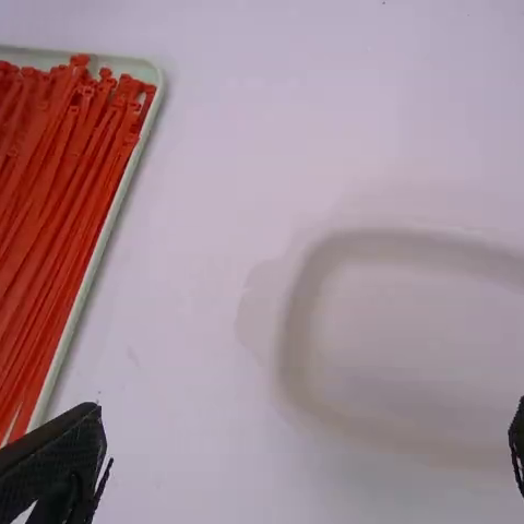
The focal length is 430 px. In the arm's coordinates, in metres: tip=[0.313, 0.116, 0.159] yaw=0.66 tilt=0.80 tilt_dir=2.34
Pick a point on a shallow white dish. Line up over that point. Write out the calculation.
Shallow white dish: at (438, 338)
Spot straight below the gripper: (346, 420)
Offset right in the image ≈ 0.063 m
Offset up in the image ≈ 0.050 m
Image right, in the arm's axes = (cos(yaw), sin(yaw)) = (cos(0.66), sin(0.66)) = (0.790, 0.613)
Image up, in the arm's axes = (-sin(yaw), cos(yaw)) = (-0.613, 0.790)
Move = offset right * image right + offset up * image up = 0.063 * (0.790, 0.613) + 0.050 * (-0.613, 0.790) = (0.019, 0.078) m
Target = tip + move = (0.313, 0.116) + (0.019, 0.078) = (0.332, 0.194) m
Length of the move = sqrt(0.019^2 + 0.078^2) = 0.080 m
Lined up to begin with (within 0.02 m)? 0.080 >= 0.02, so no
